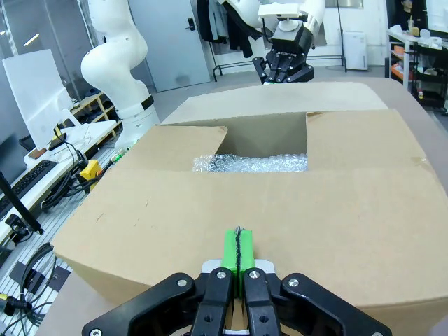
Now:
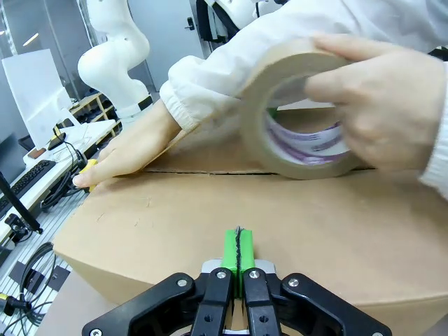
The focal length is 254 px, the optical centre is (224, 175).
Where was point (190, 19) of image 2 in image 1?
[190, 19]
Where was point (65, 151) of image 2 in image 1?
[66, 151]
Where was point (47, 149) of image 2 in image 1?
[48, 149]
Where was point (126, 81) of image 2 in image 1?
[128, 81]
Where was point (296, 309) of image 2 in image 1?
on the gripper
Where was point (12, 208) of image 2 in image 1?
[13, 208]
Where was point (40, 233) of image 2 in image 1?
[40, 233]
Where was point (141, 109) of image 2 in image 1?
[144, 109]
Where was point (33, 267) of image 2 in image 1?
[34, 268]
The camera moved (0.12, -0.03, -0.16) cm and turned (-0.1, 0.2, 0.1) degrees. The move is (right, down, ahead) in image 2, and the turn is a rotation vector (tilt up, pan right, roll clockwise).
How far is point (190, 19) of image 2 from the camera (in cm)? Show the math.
In image 1: (190, 19)
Lens distortion: too large to triangulate
Depth ≈ 334.1 cm
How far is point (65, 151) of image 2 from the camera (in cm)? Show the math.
In image 1: (66, 151)
Lens distortion: too large to triangulate
Depth ≈ 90.3 cm
